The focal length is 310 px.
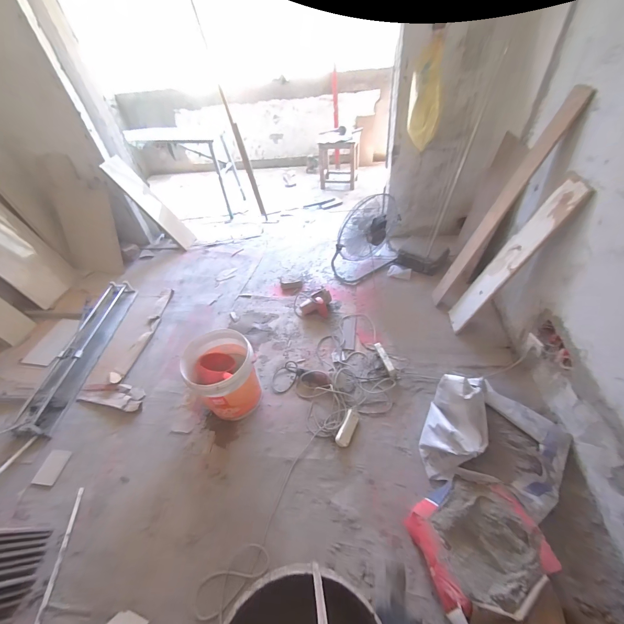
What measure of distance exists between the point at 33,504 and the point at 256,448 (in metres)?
0.868

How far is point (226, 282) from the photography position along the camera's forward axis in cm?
203.6

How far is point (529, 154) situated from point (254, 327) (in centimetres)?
148.6

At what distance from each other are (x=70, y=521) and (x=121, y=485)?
0.183 m

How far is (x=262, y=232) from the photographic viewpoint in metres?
2.380

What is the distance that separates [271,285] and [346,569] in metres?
1.454

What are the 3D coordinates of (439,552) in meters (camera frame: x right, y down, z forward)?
(0.402, 0.759, 0.967)

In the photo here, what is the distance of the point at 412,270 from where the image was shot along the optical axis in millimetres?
1856

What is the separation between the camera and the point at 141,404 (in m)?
1.482

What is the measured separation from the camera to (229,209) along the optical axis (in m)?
2.492

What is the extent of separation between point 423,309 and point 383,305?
8.74 inches

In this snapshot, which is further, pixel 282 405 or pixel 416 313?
pixel 416 313

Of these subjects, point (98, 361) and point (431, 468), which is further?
point (98, 361)

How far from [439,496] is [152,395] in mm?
1349

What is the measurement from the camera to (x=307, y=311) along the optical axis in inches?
70.82

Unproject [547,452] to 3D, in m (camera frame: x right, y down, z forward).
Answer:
(0.846, 0.505, 1.102)

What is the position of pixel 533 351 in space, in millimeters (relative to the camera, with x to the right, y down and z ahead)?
(919, 164, 1274)

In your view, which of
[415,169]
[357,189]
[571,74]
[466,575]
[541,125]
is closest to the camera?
[466,575]

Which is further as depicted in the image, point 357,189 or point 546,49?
point 357,189

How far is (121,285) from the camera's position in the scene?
6.445 feet

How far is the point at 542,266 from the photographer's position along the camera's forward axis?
125.2 centimetres

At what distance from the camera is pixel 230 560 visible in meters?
1.071

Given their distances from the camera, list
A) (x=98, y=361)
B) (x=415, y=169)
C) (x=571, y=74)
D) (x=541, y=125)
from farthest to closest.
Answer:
1. (x=415, y=169)
2. (x=98, y=361)
3. (x=541, y=125)
4. (x=571, y=74)
